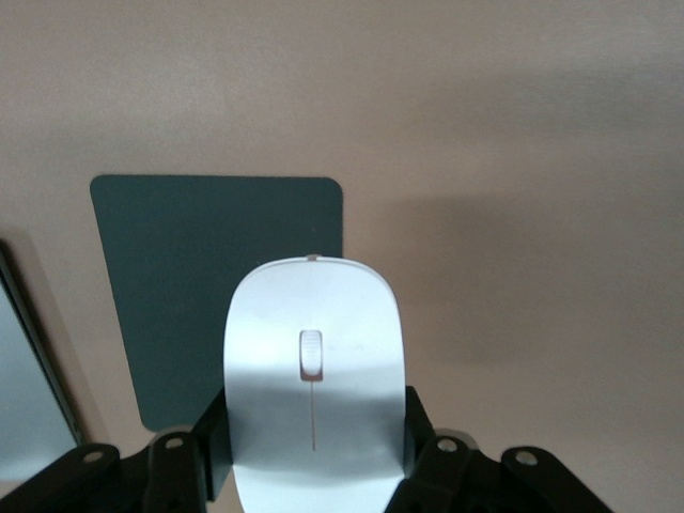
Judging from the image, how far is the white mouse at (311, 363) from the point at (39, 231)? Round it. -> Somewhere around 10 in.
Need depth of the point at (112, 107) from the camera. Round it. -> About 10 in from the camera.
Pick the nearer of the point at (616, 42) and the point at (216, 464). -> The point at (216, 464), I think.
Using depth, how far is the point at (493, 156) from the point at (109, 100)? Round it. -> Roughly 9 in in a straight line.
